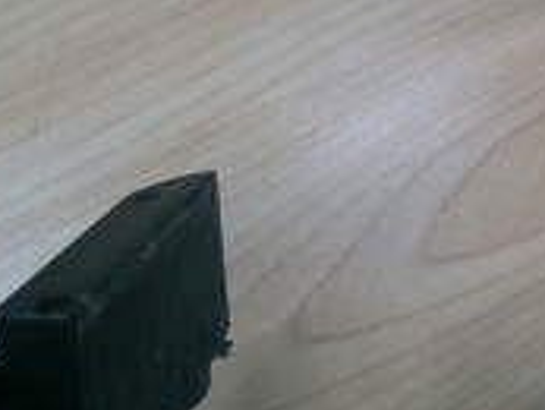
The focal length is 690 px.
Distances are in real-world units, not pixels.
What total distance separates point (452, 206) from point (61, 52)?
84mm

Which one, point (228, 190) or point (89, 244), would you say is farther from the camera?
point (228, 190)

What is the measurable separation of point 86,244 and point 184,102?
0.069m

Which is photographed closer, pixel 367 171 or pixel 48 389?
pixel 48 389

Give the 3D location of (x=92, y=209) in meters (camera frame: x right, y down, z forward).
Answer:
(-0.031, 0.001, 0.131)

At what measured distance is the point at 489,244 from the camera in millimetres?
129

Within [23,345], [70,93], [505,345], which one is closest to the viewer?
[23,345]

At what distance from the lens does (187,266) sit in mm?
86

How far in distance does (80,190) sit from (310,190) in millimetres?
41

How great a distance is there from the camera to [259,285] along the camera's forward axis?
0.124 m

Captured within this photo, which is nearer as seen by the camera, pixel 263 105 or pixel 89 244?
pixel 89 244

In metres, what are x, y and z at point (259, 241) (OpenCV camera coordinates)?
(-0.002, 0.007, 0.129)

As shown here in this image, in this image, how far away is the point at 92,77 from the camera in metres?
0.146

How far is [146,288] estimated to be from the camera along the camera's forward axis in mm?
77

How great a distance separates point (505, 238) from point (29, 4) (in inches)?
4.29

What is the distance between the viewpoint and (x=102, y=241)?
0.261ft

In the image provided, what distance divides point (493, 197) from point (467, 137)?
0.015m

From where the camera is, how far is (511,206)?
0.134 metres

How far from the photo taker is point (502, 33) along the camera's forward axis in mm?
157

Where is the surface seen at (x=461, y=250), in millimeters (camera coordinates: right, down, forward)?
(36, 9, 128)

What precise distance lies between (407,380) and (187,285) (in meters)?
0.049

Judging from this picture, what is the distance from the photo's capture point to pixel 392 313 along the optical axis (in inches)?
4.80

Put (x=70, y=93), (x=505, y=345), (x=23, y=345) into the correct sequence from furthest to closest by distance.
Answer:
1. (x=70, y=93)
2. (x=505, y=345)
3. (x=23, y=345)
